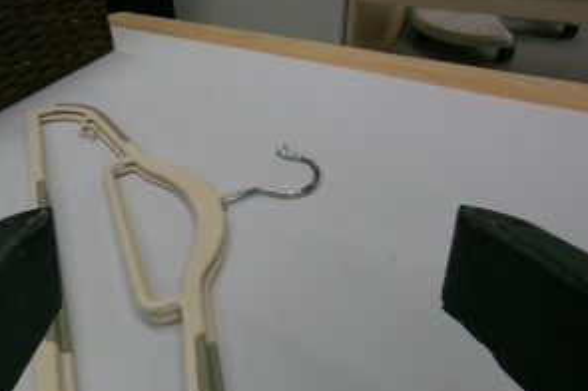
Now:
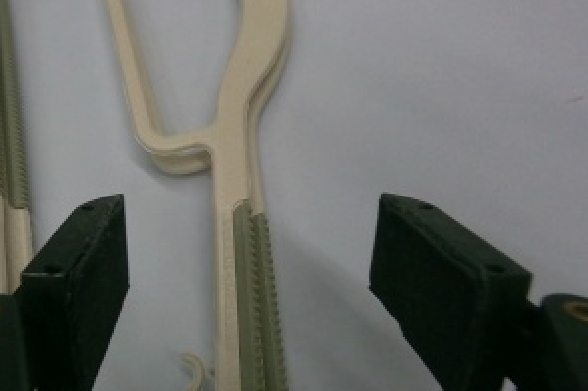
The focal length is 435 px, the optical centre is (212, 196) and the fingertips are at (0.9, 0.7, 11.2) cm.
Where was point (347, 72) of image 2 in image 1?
[263, 255]
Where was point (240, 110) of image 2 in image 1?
[197, 281]
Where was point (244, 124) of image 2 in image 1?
[200, 289]
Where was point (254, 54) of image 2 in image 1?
[205, 249]
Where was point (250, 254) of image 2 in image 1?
[205, 362]
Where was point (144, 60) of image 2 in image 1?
[140, 257]
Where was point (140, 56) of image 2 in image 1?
[137, 255]
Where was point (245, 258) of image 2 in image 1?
[202, 365]
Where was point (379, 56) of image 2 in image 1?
[281, 245]
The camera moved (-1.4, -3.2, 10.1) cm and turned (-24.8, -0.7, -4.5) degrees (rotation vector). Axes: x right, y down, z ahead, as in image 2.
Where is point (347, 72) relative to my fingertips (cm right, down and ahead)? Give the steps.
In image 1: (263, 255)
Lens distortion: small
With the camera's turn undone = (263, 255) rotated by (24.8, 0.7, 4.5) degrees = (273, 67)
Parallax in x = 273 - 347 = -74 px
Pixels from centre = 273 - 212 = 61 px
Depth = (focal length * move right - pixels from centre * move ahead) / parallax = (435 * (-1.4) - 61 * 10.1) / (-74) = (-609 - 616.1) / (-74) = -1225.1 / (-74) = 16.6 cm
Right of the camera = (x - centre x) * depth / focal length = (347 - 212) * 16.6 / 435 = 5.2 cm
Down from the camera = (y - centre y) * depth / focal length = (72 - 196) * 16.6 / 435 = -4.7 cm
From the fingertips = (right, down, depth) - fingertips = (5.2, -4.7, 16.6) - (0.9, 0.7, 11.2) = (4.3, -5.4, 5.4) cm
Is that point where the fingertips would close? no
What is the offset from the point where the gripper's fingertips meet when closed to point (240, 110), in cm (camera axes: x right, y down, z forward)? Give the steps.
In image 1: (197, 281)
Lens distortion: small
With the camera's turn undone = (197, 281) rotated by (24.8, 0.7, 4.5) degrees = (203, 89)
Parallax in x = 203 - 240 = -37 px
Pixels from centre = 203 - 212 = -9 px
Depth = (focal length * move right - pixels from centre * move ahead) / parallax = (435 * (-1.4) - (-9) * 10.1) / (-37) = (-609 - (-90.9)) / (-37) = -518.1 / (-37) = 14.0 cm
Right of the camera = (x - centre x) * depth / focal length = (240 - 212) * 14.0 / 435 = 0.9 cm
Down from the camera = (y - centre y) * depth / focal length = (110 - 196) * 14.0 / 435 = -2.8 cm
From the fingertips = (right, down, depth) - fingertips = (0.9, -2.8, 14.0) - (0.9, 0.7, 11.2) = (0.0, -3.5, 2.8) cm
Is that point where the fingertips would close? no
